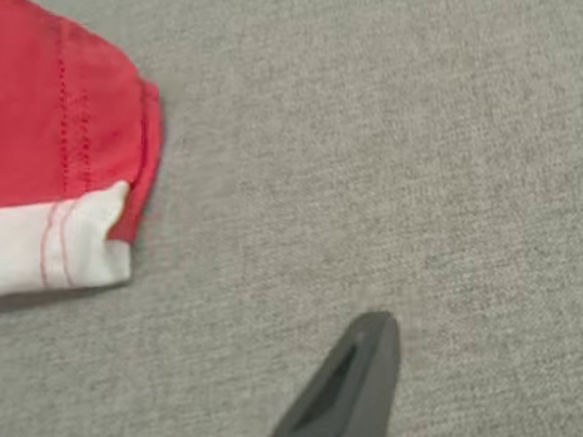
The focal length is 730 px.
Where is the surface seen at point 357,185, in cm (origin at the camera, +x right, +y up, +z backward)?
(1.6, 0.8, -18.0)

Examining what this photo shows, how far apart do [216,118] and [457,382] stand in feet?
0.37

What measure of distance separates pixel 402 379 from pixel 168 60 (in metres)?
0.15

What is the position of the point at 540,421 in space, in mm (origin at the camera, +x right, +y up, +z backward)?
(43, -36, -123)

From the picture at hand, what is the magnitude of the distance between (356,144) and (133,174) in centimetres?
5.8

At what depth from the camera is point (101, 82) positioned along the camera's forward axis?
0.22 metres

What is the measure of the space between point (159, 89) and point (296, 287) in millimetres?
100

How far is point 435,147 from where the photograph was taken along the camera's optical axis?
17.9cm

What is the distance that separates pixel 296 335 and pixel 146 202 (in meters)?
0.07

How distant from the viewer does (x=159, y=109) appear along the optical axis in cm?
23.3

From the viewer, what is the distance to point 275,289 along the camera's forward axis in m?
0.17

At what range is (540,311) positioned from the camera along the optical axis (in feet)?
0.45

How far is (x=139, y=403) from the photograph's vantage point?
6.35 inches

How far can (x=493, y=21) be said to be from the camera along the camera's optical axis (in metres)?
0.21

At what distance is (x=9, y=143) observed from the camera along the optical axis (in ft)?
0.70

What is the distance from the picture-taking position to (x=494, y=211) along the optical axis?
15.8 cm

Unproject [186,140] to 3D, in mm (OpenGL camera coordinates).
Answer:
(-26, 21, -216)
